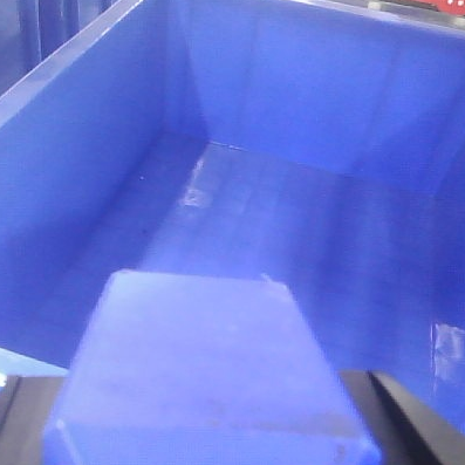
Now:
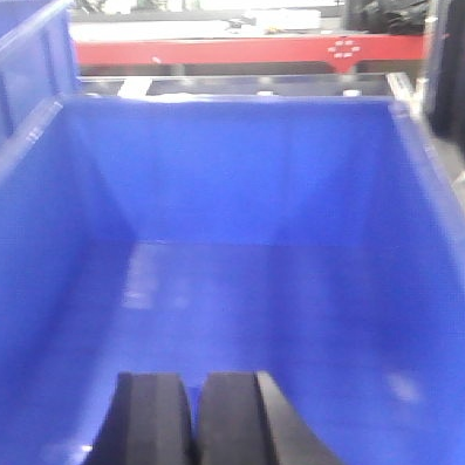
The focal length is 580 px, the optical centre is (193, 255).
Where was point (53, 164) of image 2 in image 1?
[146, 39]
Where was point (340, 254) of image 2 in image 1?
[412, 200]
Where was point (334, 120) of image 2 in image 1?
[449, 55]
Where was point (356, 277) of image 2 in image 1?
[424, 225]
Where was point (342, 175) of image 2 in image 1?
[439, 117]
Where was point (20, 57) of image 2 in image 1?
out of view
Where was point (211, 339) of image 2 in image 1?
[263, 250]
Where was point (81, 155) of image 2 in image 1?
[175, 37]
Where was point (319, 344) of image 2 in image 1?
[370, 281]
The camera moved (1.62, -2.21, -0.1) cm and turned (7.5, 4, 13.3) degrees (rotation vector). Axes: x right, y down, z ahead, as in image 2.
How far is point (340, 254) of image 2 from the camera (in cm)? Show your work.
Same point in image 1: (412, 200)
Lens distortion: small
Corrected for the turn = (412, 200) rotated by (-7.5, -4, -13.3) degrees = (356, 233)
Parallax in y = 233 - 254 = -21 px
Pixels from centre = 233 - 255 = -22 px
Depth = (focal length · move down - pixels from centre · move ahead) / parallax = (580 · (-2.21) - (-22) · (-0.1)) / (-21) = (-1281.8 - 2.2) / (-21) = -1284 / (-21) = 61.1 cm
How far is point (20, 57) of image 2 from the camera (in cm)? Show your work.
Same point in image 1: out of view, so can't triangulate
Depth by eye ≈ 78.8 cm
